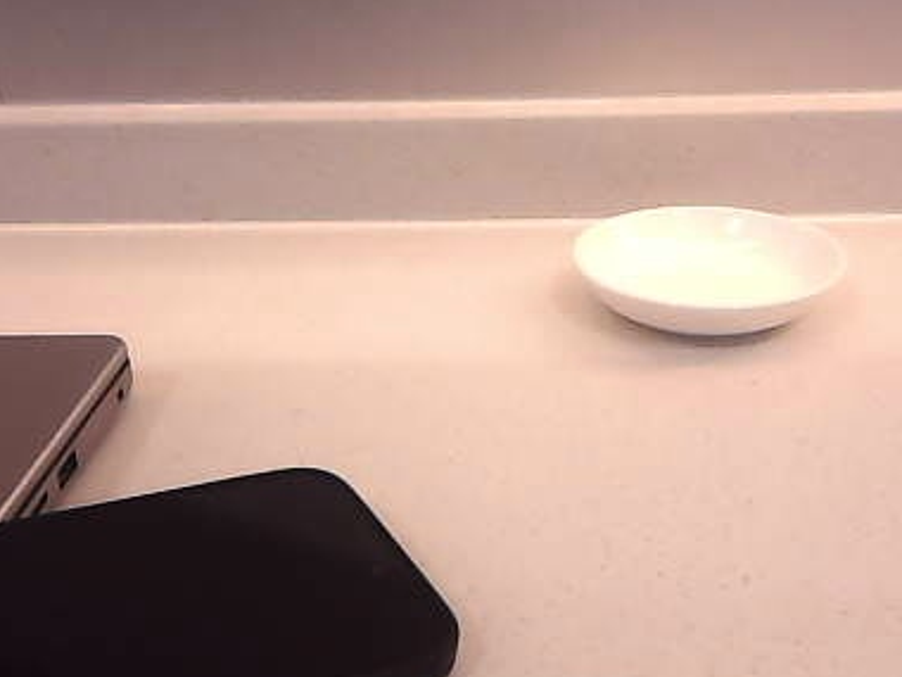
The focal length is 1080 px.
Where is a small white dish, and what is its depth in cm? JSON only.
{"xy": [713, 269], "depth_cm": 43.5}
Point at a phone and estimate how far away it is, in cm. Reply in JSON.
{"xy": [62, 628], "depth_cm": 22.9}
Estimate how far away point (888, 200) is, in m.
0.496
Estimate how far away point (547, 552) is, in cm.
28.5
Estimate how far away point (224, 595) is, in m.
0.246
